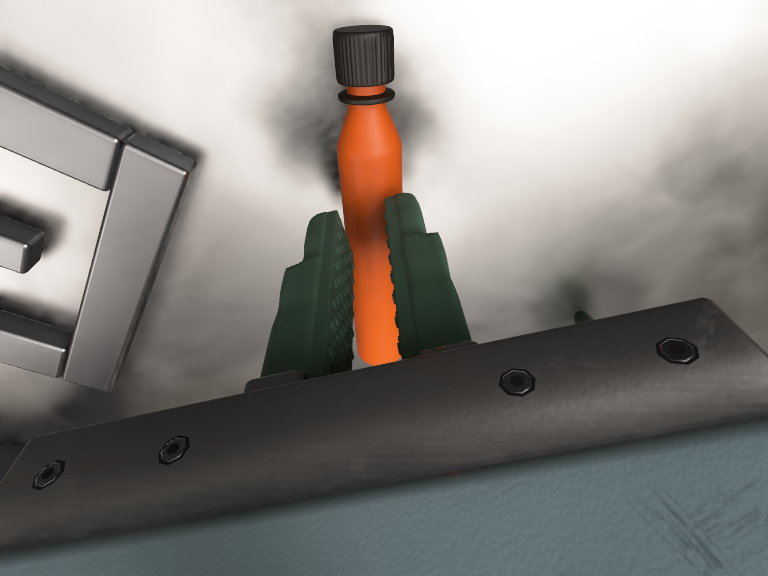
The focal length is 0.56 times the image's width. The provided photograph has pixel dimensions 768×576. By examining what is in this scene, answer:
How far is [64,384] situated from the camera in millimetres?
224

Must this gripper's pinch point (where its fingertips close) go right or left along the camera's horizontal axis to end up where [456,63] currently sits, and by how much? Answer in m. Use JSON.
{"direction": "right", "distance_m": 0.029}

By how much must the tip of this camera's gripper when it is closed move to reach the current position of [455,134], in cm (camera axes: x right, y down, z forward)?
(3.1, -3.5, 0.7)

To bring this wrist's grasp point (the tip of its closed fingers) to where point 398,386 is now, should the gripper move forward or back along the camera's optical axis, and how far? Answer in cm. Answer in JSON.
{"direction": "back", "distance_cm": 8.7}

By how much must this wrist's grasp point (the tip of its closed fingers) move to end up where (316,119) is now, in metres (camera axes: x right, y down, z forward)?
(-0.018, -0.038, 0.001)

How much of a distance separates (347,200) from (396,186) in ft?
0.058

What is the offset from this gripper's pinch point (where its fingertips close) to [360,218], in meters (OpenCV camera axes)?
(-0.003, -0.004, 0.002)

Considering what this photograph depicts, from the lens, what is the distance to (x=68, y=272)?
184mm

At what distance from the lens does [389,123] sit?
14.0cm

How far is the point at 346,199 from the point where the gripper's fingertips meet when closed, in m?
0.013

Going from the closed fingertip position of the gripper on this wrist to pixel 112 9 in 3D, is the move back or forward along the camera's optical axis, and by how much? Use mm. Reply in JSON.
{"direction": "back", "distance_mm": 21}

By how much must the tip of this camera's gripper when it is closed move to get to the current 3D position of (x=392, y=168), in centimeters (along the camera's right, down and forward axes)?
(0.8, -1.9, -0.7)

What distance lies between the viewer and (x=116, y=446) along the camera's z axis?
0.223 feet

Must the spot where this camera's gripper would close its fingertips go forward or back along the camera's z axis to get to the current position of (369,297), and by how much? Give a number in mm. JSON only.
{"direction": "forward", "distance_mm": 22}

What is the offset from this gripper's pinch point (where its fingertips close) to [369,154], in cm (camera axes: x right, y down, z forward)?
(0.1, -2.2, -1.2)

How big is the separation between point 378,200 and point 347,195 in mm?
11

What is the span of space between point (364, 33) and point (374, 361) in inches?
4.99

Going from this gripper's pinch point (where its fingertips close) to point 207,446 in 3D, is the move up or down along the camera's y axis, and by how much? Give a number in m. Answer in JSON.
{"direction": "down", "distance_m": 0.044}

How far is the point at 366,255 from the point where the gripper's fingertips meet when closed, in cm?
1.4

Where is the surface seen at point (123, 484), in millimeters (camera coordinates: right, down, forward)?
(-37, 28, 62)
